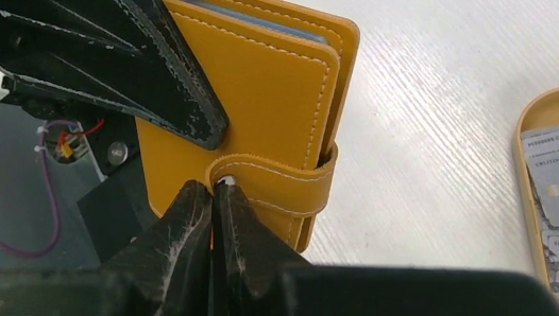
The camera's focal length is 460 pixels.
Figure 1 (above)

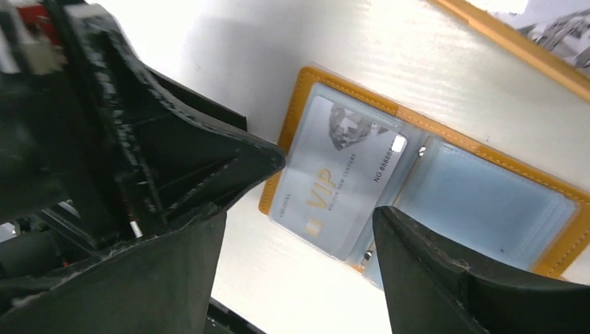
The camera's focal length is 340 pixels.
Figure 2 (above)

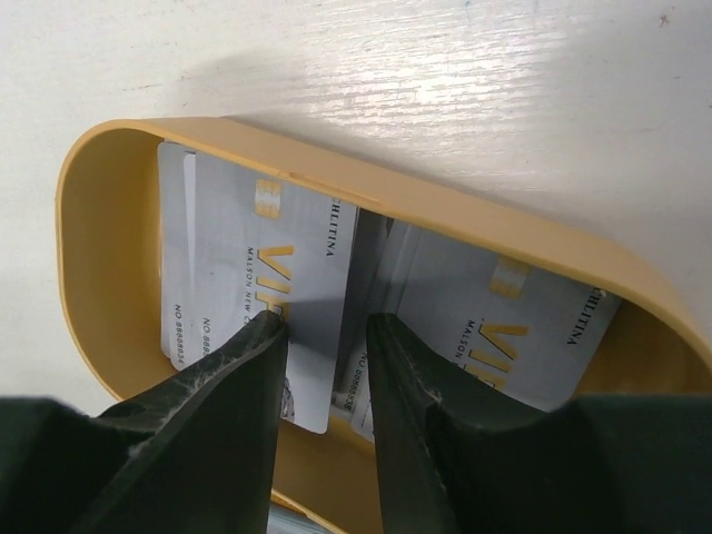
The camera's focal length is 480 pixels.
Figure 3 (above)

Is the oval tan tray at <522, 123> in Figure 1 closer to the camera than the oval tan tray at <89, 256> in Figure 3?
no

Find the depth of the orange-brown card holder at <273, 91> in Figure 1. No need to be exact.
13 centimeters

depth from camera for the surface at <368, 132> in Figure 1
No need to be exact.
45 centimeters

